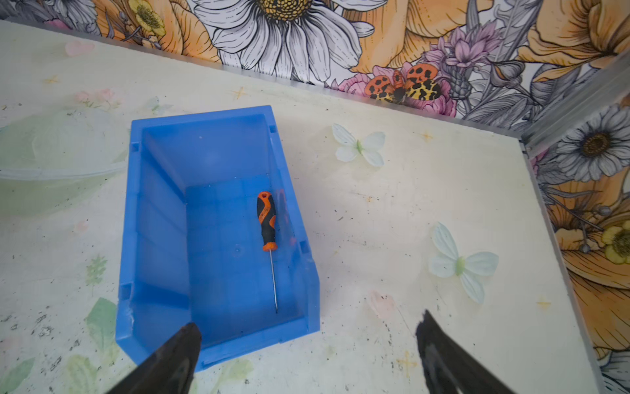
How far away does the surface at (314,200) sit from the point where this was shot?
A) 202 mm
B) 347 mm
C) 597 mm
B)

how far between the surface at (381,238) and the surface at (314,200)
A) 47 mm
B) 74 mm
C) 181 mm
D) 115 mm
D)

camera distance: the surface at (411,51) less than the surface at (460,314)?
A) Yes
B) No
B)

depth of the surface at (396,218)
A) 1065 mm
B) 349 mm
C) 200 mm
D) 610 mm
B)

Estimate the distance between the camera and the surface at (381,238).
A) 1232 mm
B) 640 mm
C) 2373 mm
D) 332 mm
D)

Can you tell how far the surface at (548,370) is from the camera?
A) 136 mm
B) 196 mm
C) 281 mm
C)

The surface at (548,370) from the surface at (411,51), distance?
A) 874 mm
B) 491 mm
B)

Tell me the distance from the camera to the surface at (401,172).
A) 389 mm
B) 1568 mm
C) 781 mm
A)

